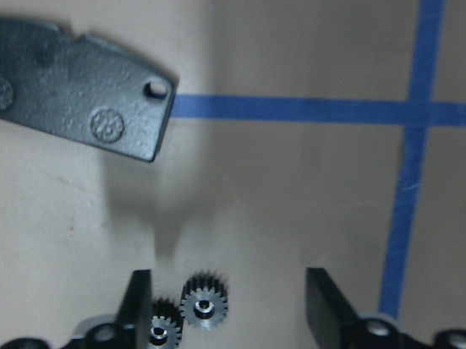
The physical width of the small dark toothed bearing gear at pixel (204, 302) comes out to 0.02 meters.
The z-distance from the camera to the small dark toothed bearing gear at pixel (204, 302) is 0.18 meters.
